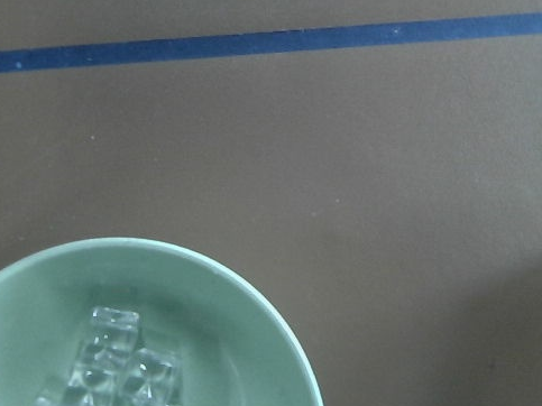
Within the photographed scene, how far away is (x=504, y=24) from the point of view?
24.6 cm

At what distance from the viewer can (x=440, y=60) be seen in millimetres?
244

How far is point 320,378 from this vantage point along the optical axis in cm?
23.0

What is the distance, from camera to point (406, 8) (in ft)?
0.81

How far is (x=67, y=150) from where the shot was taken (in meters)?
0.24

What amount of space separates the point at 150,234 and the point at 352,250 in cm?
9.1

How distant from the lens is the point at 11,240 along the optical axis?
232 mm

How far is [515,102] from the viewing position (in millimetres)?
243

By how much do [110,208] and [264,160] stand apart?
0.235ft

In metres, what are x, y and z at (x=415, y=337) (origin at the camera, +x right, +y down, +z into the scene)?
(0.065, 0.060, 0.233)

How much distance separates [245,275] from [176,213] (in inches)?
1.62

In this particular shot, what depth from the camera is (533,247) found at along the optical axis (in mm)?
237

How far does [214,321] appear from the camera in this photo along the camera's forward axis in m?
0.22

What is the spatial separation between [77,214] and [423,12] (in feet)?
0.61

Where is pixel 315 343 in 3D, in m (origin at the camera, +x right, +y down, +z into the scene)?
(0.020, 0.062, 0.231)

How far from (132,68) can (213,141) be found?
5.0cm

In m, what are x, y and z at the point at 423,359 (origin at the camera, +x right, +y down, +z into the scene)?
(0.068, 0.070, 0.232)

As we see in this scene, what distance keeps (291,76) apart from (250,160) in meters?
0.04
